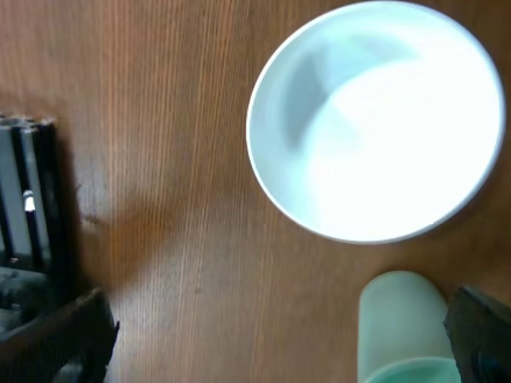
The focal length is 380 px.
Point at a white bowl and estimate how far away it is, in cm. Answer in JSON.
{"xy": [375, 113], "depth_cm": 22.4}
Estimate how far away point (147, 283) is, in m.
0.29
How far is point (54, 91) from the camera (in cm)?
23.2
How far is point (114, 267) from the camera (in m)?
0.29
